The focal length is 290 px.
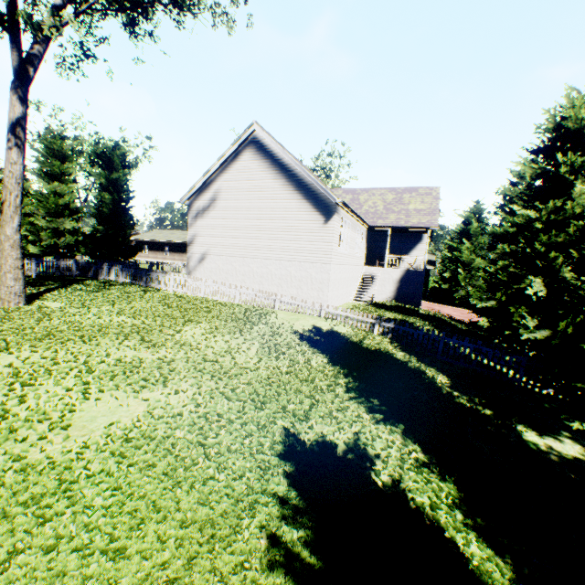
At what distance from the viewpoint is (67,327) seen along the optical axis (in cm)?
912

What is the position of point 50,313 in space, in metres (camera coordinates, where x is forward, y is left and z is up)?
(10.78, 8.91, -0.76)

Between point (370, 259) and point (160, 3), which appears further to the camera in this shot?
point (370, 259)

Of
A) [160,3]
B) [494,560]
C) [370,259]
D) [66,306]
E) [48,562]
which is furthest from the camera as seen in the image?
[370,259]

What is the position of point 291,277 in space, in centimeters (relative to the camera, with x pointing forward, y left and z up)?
(1719, 8, 89)

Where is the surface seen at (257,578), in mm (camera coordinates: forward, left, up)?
(3057, 368, -2985)

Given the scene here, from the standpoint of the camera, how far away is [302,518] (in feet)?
12.4

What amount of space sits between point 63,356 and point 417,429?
27.4 ft

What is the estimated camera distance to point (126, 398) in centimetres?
564

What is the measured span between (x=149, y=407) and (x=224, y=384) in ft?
5.57

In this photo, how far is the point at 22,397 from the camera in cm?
524

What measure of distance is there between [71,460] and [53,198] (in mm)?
32806

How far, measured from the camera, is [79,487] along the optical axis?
143 inches

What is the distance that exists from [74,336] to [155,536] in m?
7.04

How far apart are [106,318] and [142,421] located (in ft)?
23.7

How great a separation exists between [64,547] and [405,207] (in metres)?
27.5

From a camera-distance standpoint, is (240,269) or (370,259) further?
(370,259)

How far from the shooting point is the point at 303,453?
16.4ft

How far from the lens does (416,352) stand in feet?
39.6

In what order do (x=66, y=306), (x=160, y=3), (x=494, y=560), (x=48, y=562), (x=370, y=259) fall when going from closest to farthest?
(x=48, y=562) < (x=494, y=560) < (x=66, y=306) < (x=160, y=3) < (x=370, y=259)

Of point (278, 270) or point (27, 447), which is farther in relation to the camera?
point (278, 270)

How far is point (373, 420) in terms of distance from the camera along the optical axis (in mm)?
6422

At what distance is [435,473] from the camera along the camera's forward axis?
17.3 feet
